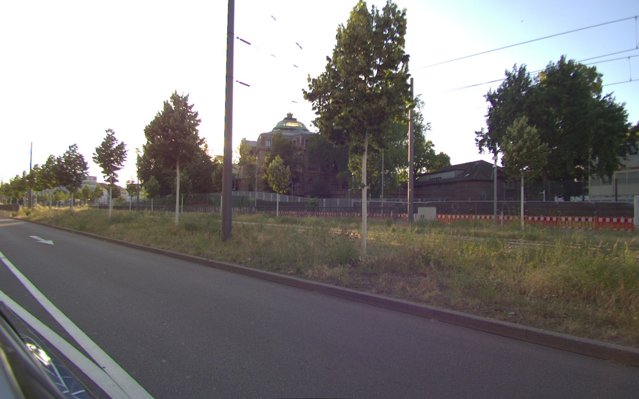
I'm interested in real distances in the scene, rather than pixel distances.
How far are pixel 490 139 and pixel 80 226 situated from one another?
126 ft

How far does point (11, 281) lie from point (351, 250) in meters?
6.87

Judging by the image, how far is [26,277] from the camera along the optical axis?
6849 mm

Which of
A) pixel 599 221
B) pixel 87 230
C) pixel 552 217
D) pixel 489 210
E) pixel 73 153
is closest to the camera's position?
pixel 87 230

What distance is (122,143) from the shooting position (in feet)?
69.6

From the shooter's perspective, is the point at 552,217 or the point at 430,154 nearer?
the point at 552,217

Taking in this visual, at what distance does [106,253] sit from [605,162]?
130 ft

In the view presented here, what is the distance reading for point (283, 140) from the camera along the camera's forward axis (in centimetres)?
7357

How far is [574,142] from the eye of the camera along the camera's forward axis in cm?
3120

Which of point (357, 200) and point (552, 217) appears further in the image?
point (357, 200)

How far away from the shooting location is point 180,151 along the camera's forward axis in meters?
14.2

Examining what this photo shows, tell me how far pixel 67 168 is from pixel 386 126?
3064cm

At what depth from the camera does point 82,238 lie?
14.6 metres

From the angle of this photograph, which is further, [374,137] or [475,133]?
[475,133]

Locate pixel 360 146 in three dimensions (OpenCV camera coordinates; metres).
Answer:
(1.08, -1.20, 7.87)

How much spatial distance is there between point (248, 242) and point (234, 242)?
2.22 ft

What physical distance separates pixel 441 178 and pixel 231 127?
6155cm

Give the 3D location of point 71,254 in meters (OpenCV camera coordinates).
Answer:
(-7.32, 1.63, 9.98)

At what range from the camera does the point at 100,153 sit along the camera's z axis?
20.4m

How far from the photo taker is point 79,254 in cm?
990

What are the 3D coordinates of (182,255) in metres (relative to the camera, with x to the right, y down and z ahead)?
(-3.46, 1.46, 8.68)

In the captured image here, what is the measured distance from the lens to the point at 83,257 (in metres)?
9.40

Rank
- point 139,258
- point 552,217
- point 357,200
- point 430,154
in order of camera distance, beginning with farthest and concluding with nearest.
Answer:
point 430,154 > point 357,200 > point 552,217 > point 139,258
